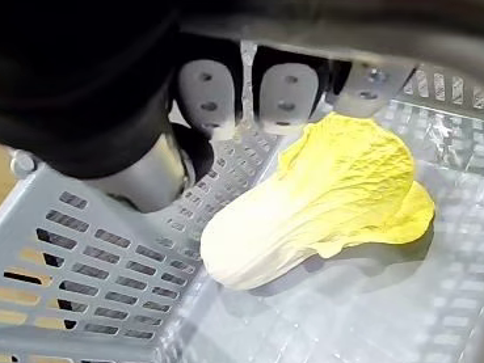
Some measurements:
- Would the pale napa cabbage get closer to the centre if the camera's view shifted right?
- Yes.
- If this photo were printed on thin paper and viewed from the printed side, on which side would the pale napa cabbage be: left or right?
- Right.
- The basket @ (80, 325) would vanish from the frame earliest under a pan in which direction, right or left?
- Right.
